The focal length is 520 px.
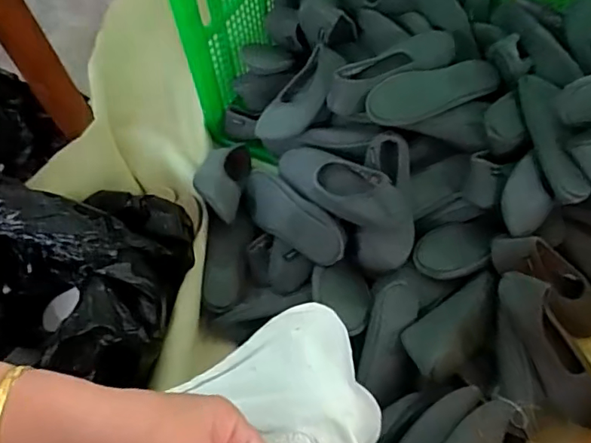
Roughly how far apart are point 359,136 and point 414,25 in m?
0.325

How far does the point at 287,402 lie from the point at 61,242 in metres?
0.412

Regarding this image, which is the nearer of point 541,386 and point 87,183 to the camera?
point 541,386

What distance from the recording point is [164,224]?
80.8 cm

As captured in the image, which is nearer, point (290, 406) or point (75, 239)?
point (290, 406)

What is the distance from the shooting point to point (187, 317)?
800mm

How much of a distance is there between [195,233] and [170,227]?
8.8 centimetres

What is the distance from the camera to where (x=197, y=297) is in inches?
33.43

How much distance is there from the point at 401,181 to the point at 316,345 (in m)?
0.460

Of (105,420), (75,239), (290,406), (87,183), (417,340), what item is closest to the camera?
(105,420)

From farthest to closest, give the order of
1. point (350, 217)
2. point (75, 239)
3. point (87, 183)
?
point (87, 183) > point (350, 217) > point (75, 239)

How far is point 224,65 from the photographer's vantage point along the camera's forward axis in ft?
3.212

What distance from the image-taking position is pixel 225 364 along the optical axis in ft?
1.411

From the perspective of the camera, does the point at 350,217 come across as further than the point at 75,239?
Yes

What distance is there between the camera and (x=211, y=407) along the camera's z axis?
1.026ft

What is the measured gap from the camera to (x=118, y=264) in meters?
0.687

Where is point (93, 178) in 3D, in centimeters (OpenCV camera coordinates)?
(-40.1, -8.5, 103.4)

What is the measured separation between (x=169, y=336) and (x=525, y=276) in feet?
1.725

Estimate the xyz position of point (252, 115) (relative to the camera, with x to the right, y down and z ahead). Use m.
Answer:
(-0.087, -0.213, 1.046)

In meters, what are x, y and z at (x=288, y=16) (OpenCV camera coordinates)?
(-0.014, -0.406, 1.026)

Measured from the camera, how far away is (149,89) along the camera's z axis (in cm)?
102.9

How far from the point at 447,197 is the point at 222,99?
45.8 centimetres

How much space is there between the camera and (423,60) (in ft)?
3.010
